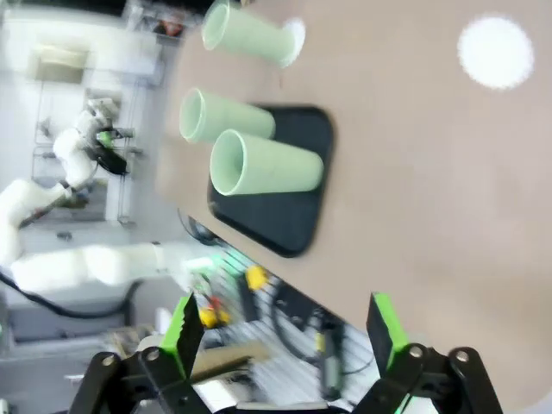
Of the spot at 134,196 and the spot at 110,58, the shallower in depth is the spot at 110,58.
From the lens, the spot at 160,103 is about 3.40 metres away.
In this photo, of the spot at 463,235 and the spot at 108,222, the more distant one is the spot at 108,222.
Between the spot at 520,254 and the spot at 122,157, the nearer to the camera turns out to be the spot at 520,254.
